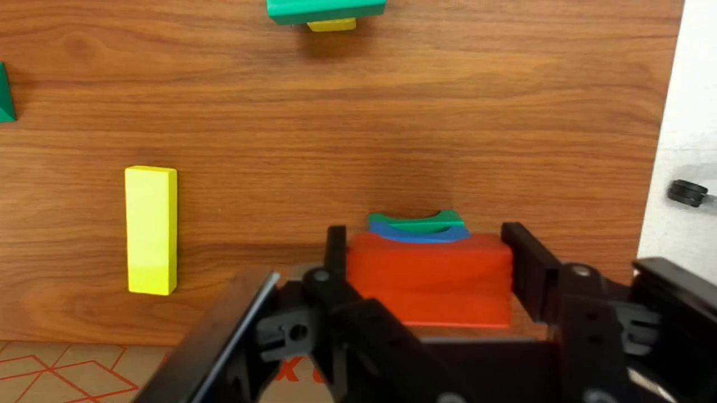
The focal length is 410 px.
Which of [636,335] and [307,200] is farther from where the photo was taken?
[307,200]

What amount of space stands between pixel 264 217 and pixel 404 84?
136mm

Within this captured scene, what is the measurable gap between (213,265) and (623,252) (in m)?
0.303

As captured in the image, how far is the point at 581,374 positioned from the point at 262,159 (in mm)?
248

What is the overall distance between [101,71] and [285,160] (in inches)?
5.40

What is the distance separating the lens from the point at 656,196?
1.073m

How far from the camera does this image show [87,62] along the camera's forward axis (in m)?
0.278

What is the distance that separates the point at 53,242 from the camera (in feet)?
1.017

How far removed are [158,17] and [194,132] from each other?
77mm

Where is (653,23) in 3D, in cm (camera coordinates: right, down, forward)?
(18.7, -11.4, 26.0)

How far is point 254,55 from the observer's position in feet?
0.896

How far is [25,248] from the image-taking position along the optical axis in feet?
1.025

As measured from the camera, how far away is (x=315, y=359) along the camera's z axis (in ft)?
0.393

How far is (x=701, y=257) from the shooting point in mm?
1116

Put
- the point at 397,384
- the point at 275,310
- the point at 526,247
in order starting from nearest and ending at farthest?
the point at 397,384 < the point at 275,310 < the point at 526,247

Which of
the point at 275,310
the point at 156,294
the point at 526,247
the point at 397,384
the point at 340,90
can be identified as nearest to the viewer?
the point at 397,384

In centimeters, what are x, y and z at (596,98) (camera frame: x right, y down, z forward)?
(15.9, -6.9, 27.3)

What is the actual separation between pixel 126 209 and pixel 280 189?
10.5cm

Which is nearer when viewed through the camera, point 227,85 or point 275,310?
point 275,310

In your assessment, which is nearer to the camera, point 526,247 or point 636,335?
point 636,335

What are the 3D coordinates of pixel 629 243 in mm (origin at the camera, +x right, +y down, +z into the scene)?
(197, 30, 298)

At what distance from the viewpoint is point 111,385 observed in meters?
0.297

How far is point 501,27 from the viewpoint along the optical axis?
0.264 meters
